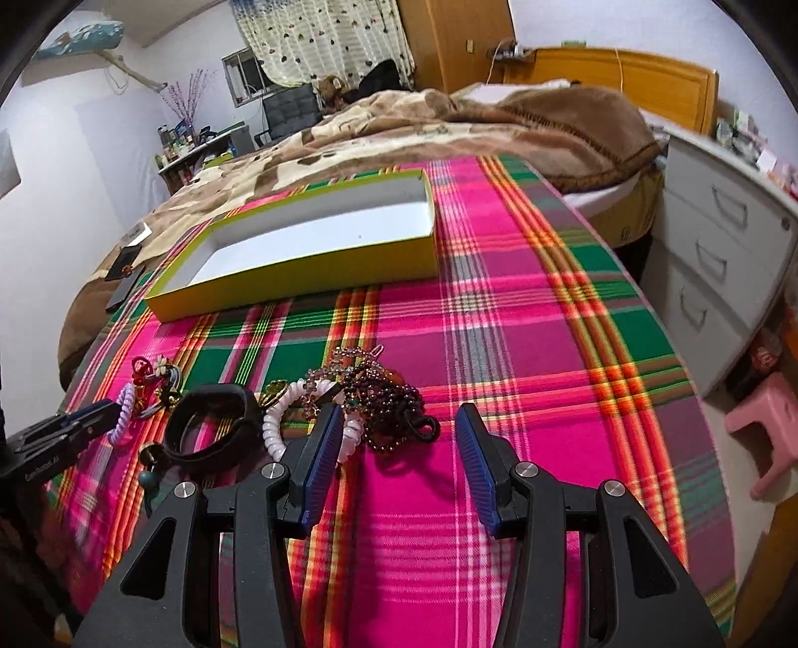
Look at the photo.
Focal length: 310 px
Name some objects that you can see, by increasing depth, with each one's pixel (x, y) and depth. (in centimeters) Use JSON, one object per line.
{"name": "dark beaded bracelet", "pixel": [391, 409], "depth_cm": 12.1}
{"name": "white coiled hair tie", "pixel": [353, 429], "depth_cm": 12.6}
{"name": "black wristband", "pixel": [228, 399], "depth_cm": 14.9}
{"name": "brown blanket", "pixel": [580, 138], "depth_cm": 53.3}

